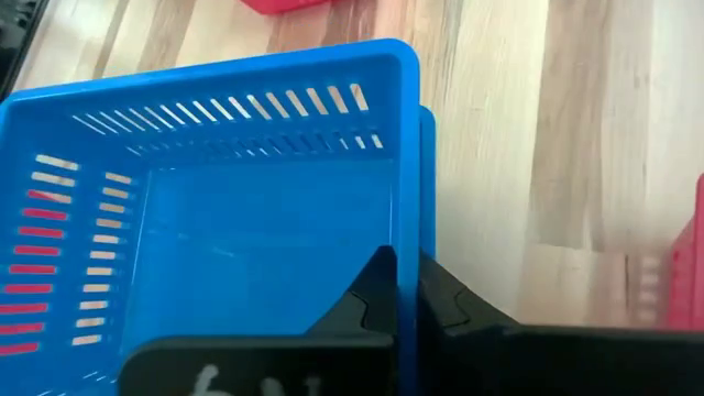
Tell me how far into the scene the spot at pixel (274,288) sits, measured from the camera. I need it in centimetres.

15.4 cm

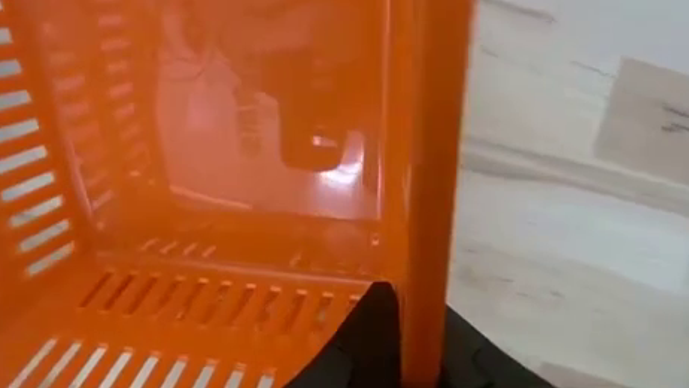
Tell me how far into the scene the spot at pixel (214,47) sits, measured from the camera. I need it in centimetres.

18.5 cm

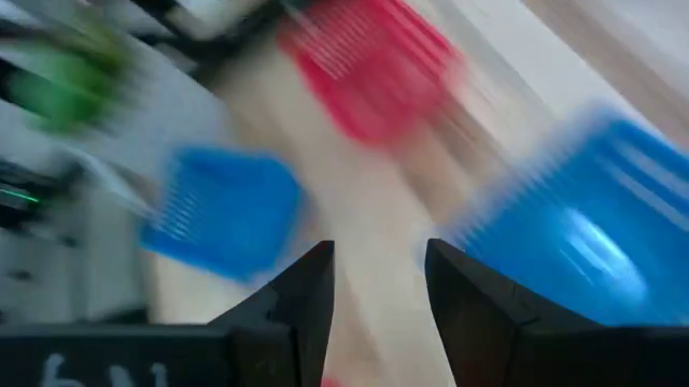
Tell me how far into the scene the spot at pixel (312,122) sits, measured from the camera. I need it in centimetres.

40.2 cm

